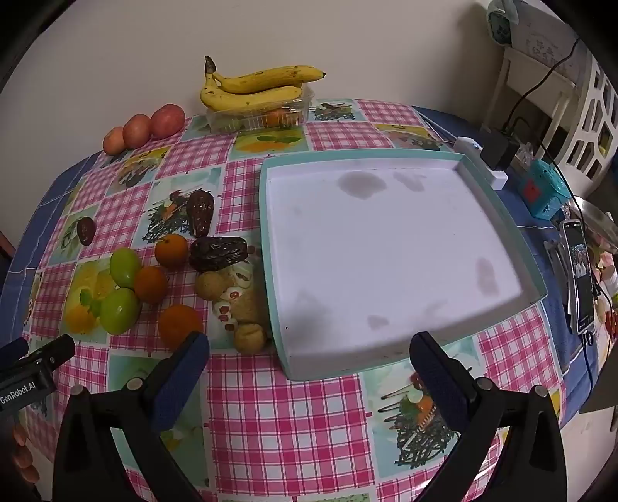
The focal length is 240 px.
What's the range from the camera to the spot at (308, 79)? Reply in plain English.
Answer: The camera sees the spot at (308, 79) at a depth of 31.5 centimeters.
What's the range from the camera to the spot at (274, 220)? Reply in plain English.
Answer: The camera sees the spot at (274, 220) at a depth of 24.0 centimeters.
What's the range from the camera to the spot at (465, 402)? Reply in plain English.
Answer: The camera sees the spot at (465, 402) at a depth of 5.3 centimeters.
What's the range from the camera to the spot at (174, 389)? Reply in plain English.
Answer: The camera sees the spot at (174, 389) at a depth of 6.7 centimeters.
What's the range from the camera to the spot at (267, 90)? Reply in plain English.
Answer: The camera sees the spot at (267, 90) at a depth of 31.1 centimeters.
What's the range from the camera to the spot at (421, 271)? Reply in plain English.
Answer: The camera sees the spot at (421, 271) at a depth of 20.9 centimeters.
